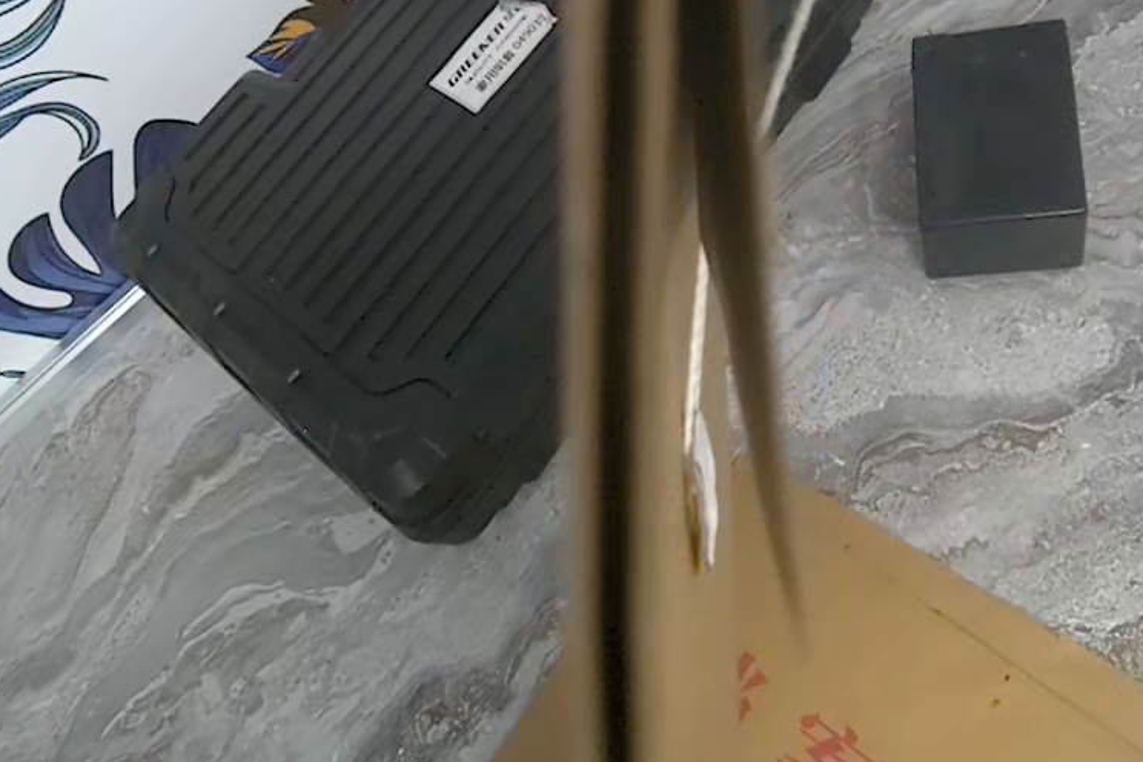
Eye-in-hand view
Is the small black box at (x=999, y=168)'s width bigger than 0.1 metres? Return a boolean.
False
What is the longest dimension of the small black box at (x=999, y=168)?
The estimate for the length of the small black box at (x=999, y=168) is 0.109 metres.
Estimate the distance between the camera and the black case at (x=334, y=238).
The estimated depth of the black case at (x=334, y=238) from the camera is 0.500 metres.
